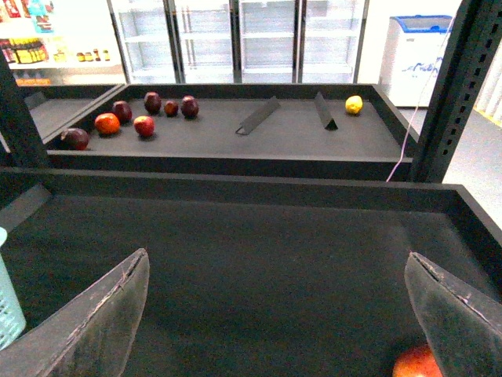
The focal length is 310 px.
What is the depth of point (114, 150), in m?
1.059
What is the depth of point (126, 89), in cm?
152.2
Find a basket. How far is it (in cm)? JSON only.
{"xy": [12, 322], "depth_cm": 48.2}
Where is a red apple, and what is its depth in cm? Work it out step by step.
Location: (143, 123)
Edges: (143, 115), (143, 137)
Span in pixels = 137 - 115 = 22 px
True span: about 7.6 cm
Depth = focal length * true span / span in pixels = 310 * 7.6 / 22 = 107.1 cm
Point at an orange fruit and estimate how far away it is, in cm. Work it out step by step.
Location: (107, 123)
Edges: (94, 123), (119, 123)
Span in pixels = 119 - 94 = 25 px
True span: about 8.7 cm
Depth = focal length * true span / span in pixels = 310 * 8.7 / 25 = 107.9 cm
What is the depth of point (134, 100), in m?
1.546
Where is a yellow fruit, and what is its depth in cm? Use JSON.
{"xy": [354, 102], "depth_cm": 128.0}
